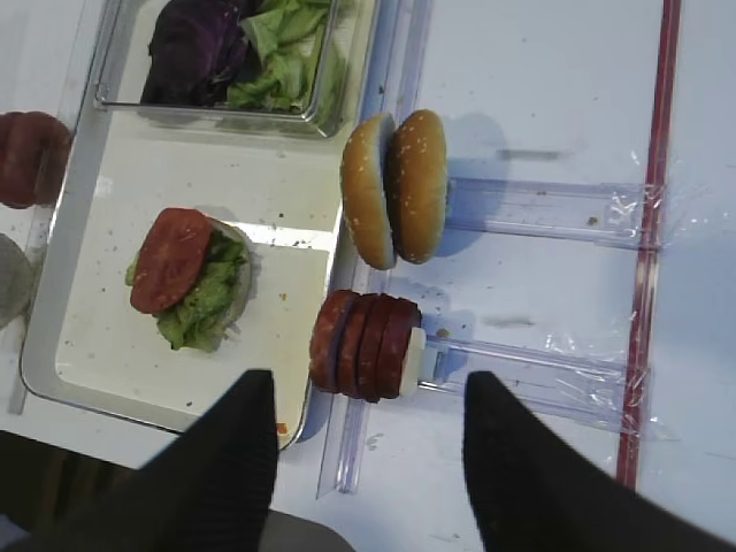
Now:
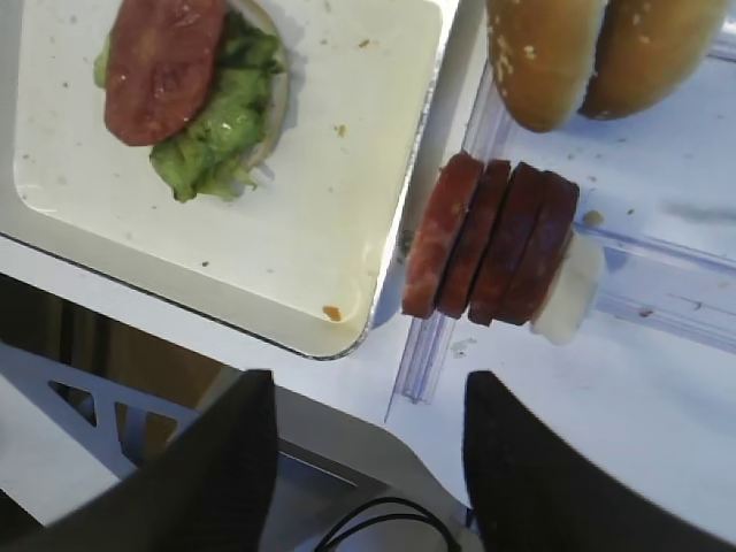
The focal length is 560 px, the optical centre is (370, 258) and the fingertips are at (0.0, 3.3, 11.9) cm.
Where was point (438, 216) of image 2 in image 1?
[325, 314]
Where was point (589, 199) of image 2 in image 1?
[439, 321]
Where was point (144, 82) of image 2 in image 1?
[158, 274]
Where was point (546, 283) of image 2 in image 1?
[400, 359]
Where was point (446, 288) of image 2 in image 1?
[339, 366]
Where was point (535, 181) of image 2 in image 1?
[389, 300]
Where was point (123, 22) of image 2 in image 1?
[149, 242]
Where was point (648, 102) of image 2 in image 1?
[429, 246]
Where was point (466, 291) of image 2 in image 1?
[352, 368]
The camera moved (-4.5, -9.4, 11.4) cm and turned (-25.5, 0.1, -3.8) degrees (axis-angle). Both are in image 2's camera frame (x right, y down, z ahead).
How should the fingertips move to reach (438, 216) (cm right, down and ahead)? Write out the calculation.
Match in image 1: (325, 314)
Lens distortion: small
With the camera's turn undone = (325, 314) rotated by (25.5, -0.1, 3.8) degrees = (326, 53)
Parallax in y = 53 - 216 = -163 px
Pixels from centre = 53 - 258 = -205 px
Depth = (focal length * move down - pixels from centre * move ahead) / parallax = (560 * (-9.4) - (-205) * 11.4) / (-163) = (-5264 - (-2337)) / (-163) = -2927 / (-163) = 18.0 cm
Right of the camera = (x - centre x) * depth / focal length = (438 - 370) * 18.0 / 560 = 2.2 cm
Down from the camera = (y - centre y) * depth / focal length = (216 - 258) * 18.0 / 560 = -1.4 cm
From the fingertips = (right, down, depth) - fingertips = (2.2, -1.4, 18.0) - (0.0, 3.3, 11.9) = (2.2, -4.7, 6.1) cm
Between the fingers? no
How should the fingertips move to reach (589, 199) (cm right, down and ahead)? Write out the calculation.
Match in image 1: (439, 321)
Lens distortion: small
With the camera's turn undone = (439, 321) rotated by (25.5, -0.1, 3.8) degrees = (446, 69)
Parallax in x = 446 - 589 = -143 px
Pixels from centre = 446 - 370 = 76 px
Depth = (focal length * move right - pixels from centre * move ahead) / parallax = (560 * (-4.5) - 76 * 11.4) / (-143) = (-2520 - 866.4) / (-143) = -3386.4 / (-143) = 23.7 cm
Right of the camera = (x - centre x) * depth / focal length = (589 - 370) * 23.7 / 560 = 9.3 cm
Down from the camera = (y - centre y) * depth / focal length = (199 - 258) * 23.7 / 560 = -2.5 cm
From the fingertips = (right, down, depth) - fingertips = (9.3, -2.5, 23.7) - (0.0, 3.3, 11.9) = (9.3, -5.8, 11.8) cm
Between the fingers? no
